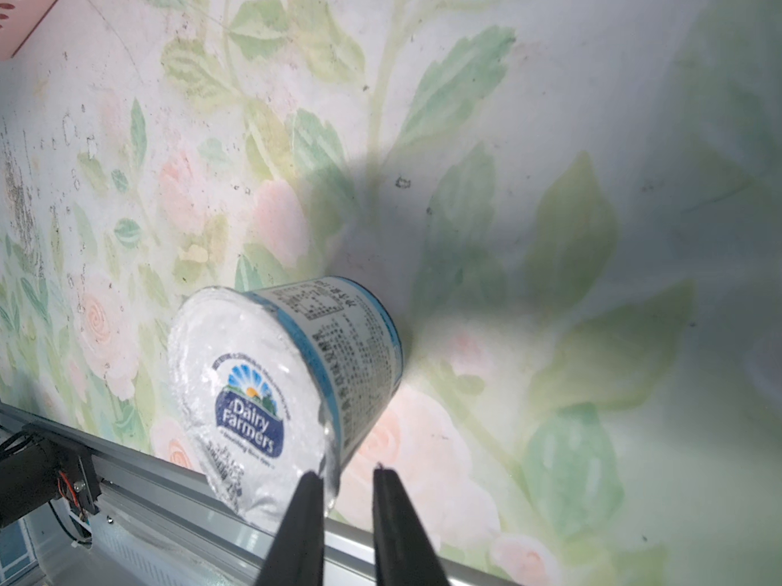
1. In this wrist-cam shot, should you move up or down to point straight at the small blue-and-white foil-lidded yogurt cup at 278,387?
The gripper should go up.
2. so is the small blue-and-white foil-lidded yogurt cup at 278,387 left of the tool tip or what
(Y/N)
Y
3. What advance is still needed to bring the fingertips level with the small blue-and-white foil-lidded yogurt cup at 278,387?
1.8 centimeters forward.
